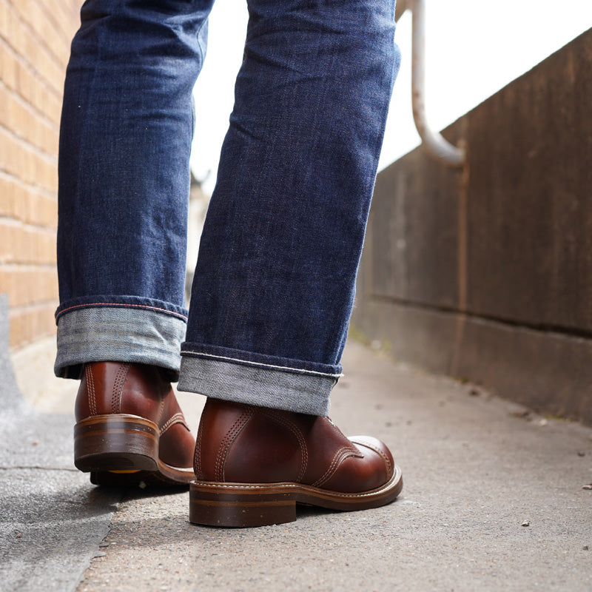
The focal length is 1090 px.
<question>What distance separates the selvedge denim cuff at <256, 384> from the surface at <116, 186>?</question>
<answer>35 cm.</answer>
<question>What distance is the brown leather boot at <283, 467> from the camera at?</question>
<answer>137 cm.</answer>
<question>Estimate the camera's range to the selvedge denim cuff at <256, 384>.</question>
<answer>132 cm.</answer>
<question>i need the depth for the boot sole at <275, 502></question>
<answer>137 cm.</answer>
<question>Find the depth of the surface at <116, 186>.</question>
<answer>145 cm.</answer>
<question>How far apart, point to point, are the brown leather boot at <283, 467> and the boot sole at <275, 502>?</question>
<answer>4 cm.</answer>
